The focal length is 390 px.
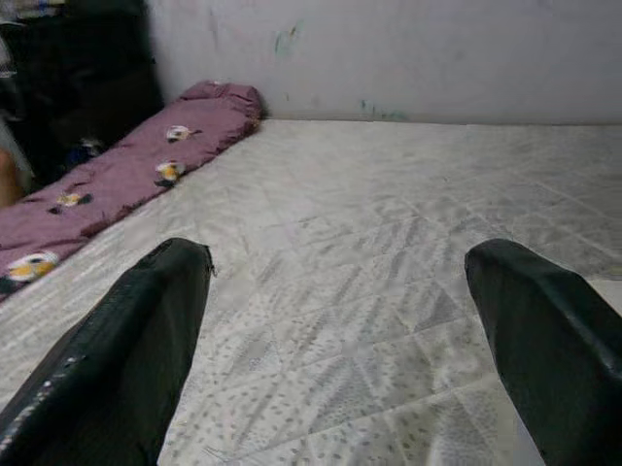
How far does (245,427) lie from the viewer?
49.4 centimetres

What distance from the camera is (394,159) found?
3.490ft

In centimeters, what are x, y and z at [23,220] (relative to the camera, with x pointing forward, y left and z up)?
(109.3, 78.7, 2.5)

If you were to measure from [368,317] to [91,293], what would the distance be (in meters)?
0.554

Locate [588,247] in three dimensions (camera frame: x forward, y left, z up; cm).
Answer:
(66.2, -47.0, -2.9)

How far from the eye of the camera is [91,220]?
1.003 meters

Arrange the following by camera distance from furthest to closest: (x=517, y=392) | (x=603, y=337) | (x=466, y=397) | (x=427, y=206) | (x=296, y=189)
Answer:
(x=296, y=189), (x=427, y=206), (x=466, y=397), (x=517, y=392), (x=603, y=337)

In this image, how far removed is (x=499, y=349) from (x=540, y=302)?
0.023 metres

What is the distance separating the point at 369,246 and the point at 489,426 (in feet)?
1.244

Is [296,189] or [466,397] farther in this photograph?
[296,189]

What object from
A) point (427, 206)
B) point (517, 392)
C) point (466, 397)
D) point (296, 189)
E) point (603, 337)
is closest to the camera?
point (603, 337)

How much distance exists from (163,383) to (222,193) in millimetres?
1022

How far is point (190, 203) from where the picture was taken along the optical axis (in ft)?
3.444

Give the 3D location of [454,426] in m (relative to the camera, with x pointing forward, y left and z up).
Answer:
(0.457, -0.168, -0.228)

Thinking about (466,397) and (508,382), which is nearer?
(508,382)

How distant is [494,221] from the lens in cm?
76.4

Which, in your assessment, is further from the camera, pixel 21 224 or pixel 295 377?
pixel 21 224

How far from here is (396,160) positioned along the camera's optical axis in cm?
105.6

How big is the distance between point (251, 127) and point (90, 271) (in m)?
0.782

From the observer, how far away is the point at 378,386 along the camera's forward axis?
51.3 cm

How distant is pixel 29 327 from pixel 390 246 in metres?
0.689

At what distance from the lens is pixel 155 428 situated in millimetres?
72

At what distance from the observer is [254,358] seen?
582 millimetres
